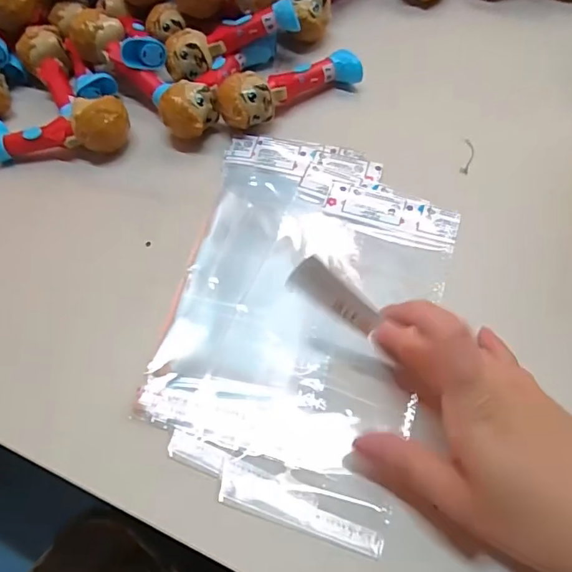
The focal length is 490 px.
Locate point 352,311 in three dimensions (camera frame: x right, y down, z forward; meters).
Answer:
(0.039, 0.015, 0.289)

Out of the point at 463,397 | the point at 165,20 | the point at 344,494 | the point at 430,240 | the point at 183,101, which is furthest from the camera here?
the point at 165,20

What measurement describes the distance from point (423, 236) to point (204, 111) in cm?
20.5

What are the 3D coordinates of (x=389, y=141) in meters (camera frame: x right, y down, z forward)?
(0.086, -0.120, 0.409)

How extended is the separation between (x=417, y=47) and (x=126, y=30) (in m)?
0.275

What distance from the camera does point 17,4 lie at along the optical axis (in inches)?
17.86

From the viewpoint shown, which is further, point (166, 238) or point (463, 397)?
point (166, 238)

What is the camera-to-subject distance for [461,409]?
23.5cm

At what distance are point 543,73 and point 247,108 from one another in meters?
0.263

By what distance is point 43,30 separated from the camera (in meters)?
0.472

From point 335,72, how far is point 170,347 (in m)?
0.280

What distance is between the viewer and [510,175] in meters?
0.376

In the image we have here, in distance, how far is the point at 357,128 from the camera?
421 millimetres

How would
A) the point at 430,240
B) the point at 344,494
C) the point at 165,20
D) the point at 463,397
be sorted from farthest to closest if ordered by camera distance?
the point at 165,20 → the point at 430,240 → the point at 344,494 → the point at 463,397

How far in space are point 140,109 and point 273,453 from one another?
1.098 ft

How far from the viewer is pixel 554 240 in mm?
354

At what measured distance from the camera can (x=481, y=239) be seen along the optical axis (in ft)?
1.165

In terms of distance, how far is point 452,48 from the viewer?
1.545 ft

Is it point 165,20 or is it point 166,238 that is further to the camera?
point 165,20

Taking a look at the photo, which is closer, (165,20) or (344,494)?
(344,494)

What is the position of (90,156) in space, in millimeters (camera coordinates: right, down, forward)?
(-174, -115, 438)

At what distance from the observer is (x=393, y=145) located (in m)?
0.407
